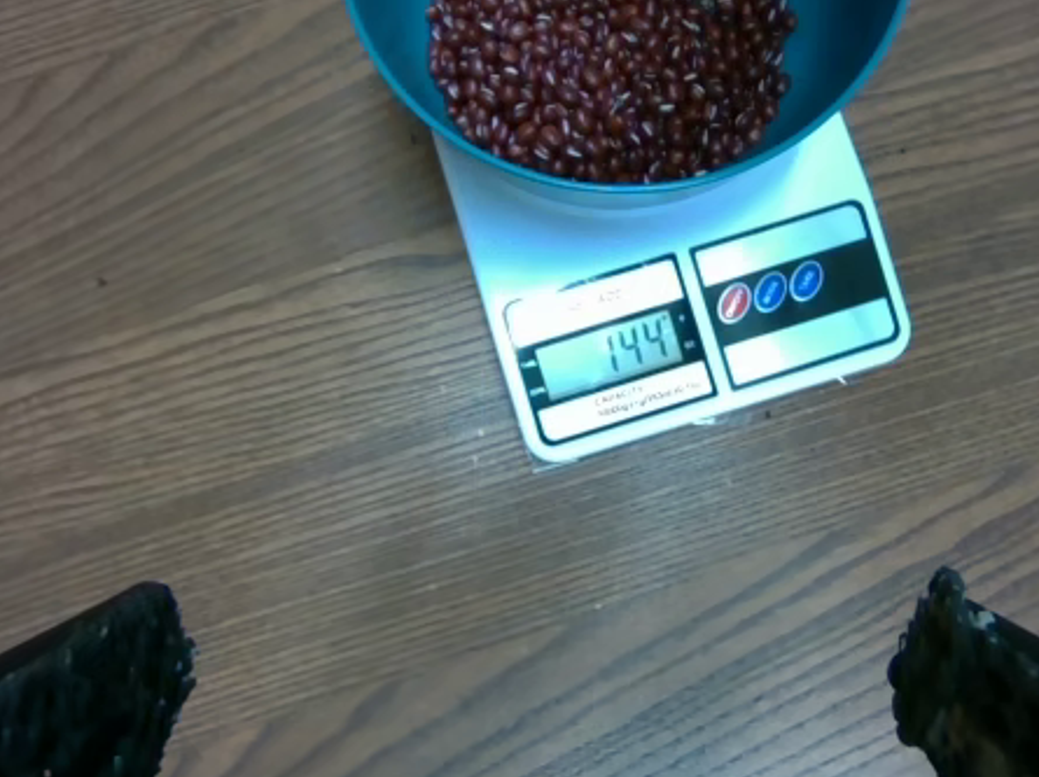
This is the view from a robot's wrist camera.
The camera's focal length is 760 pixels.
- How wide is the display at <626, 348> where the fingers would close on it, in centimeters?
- 2.1 cm
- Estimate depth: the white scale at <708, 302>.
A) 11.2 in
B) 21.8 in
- A
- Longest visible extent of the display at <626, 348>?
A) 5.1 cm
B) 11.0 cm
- A
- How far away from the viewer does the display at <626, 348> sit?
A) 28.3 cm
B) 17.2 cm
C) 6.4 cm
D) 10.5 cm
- A
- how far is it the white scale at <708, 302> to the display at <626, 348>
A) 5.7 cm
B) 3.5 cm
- B
